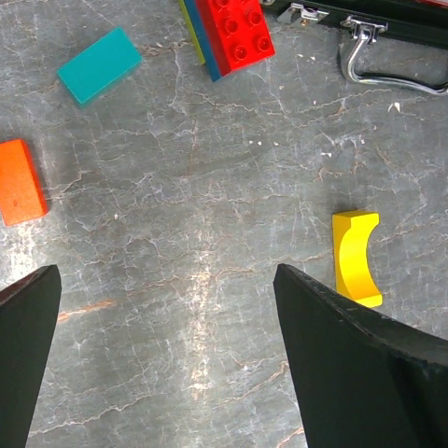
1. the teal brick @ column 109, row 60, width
The true width of the teal brick @ column 109, row 60 is 2.6cm.
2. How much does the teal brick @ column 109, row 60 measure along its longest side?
The true length of the teal brick @ column 109, row 60, not its pixel size, is 4.9cm.
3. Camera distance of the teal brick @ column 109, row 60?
Measured from the camera, the teal brick @ column 109, row 60 is 25.5cm away.
